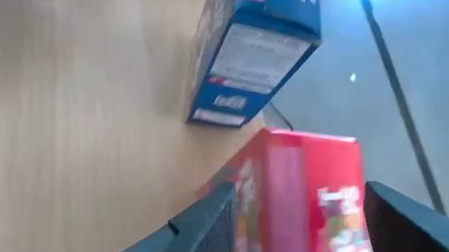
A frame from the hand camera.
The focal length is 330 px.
Question: If the goal is to move the gripper away from the blue box seen at (253, 42), is the correct sideways direction left or right?
A. left
B. right
Answer: B

Question: If the gripper moves 8 centimeters straight forward, do its fingertips overshoot the position level with the blue box seen at (253, 42)?
A. Yes
B. No
Answer: A

Question: Is the red box seen at (301, 224) at a smaller or larger distance from the camera than the blue box seen at (253, 42)? Select closer or farther.
A. closer
B. farther
Answer: A

Question: in the photo, does the blue box seen at (253, 42) have to go down or up to get to the red box seen at (301, 224)?
A. down
B. up
Answer: A

Question: Assuming the camera doesn't move, which way should the red box seen at (301, 224) be pushed sideways so it sits in the horizontal centre of the image?
A. left
B. right
Answer: A

